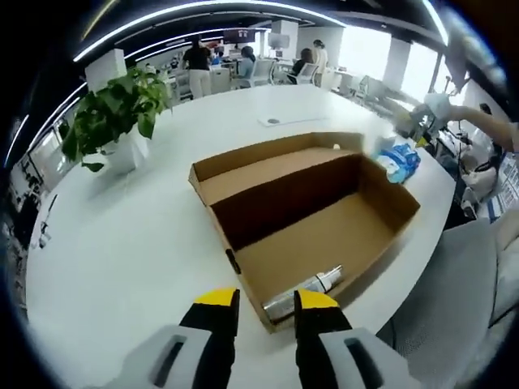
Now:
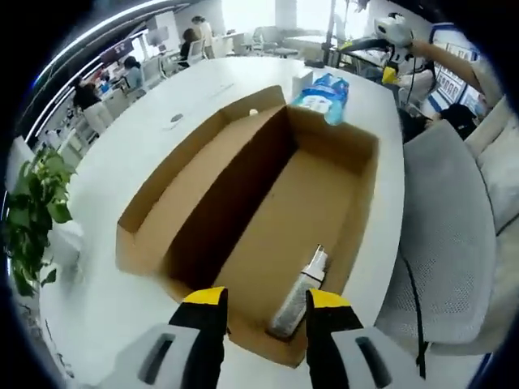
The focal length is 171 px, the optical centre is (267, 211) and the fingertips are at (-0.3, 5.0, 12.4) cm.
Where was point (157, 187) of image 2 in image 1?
[233, 162]
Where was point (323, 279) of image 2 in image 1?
[328, 290]
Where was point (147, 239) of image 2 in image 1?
[208, 189]
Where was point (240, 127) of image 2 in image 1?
[321, 152]
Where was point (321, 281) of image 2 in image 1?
[326, 290]
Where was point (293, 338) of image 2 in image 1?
[280, 323]
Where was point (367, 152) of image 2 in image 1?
[406, 213]
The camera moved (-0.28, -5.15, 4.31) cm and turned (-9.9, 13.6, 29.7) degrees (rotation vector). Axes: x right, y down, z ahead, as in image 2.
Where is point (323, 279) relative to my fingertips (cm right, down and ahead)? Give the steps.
Match in image 1: (328, 290)
Lens distortion: significant, but it mostly cancels in the depth
Corrected for the turn = (328, 290) rotated by (9.9, -13.6, -29.7) degrees = (305, 228)
Parallax in y = 228 - 279 = -51 px
Pixels from centre = 228 - 211 = 17 px
Depth = (focal length * move down - pixels from centre * move ahead) / parallax = (171 * (-5.15) - 17 * 4.31) / (-51) = (-880.65 - 73.27) / (-51) = -953.92 / (-51) = 18.7 cm
Right of the camera: about 6.7 cm
Down from the camera: about 8.3 cm
Offset = (right, down, depth) - fingertips = (6.7, 8.3, 18.7) - (-0.3, 5.0, 12.4) = (7.0, 3.3, 6.3) cm
Between the fingers? no
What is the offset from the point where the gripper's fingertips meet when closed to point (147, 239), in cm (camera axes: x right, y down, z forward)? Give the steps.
Match in image 1: (208, 189)
Lens distortion: too large to triangulate
Estimated depth: about 18.1 cm
Right of the camera: about -15.7 cm
Down from the camera: about 3.7 cm
Offset = (right, down, depth) - fingertips = (-15.7, 3.7, 18.1) - (-0.3, 5.0, 12.4) = (-15.4, -1.3, 5.7) cm
Between the fingers? no
